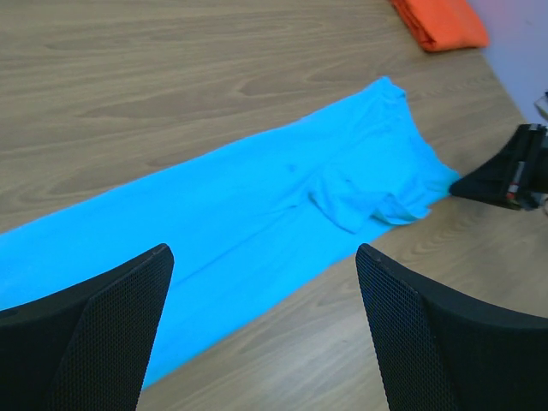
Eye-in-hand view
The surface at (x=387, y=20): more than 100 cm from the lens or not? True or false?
false
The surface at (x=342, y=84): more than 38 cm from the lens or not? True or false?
true
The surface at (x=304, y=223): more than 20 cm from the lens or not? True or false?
true
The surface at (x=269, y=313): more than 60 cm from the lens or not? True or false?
false
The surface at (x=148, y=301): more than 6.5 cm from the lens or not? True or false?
true
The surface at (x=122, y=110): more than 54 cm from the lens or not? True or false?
false
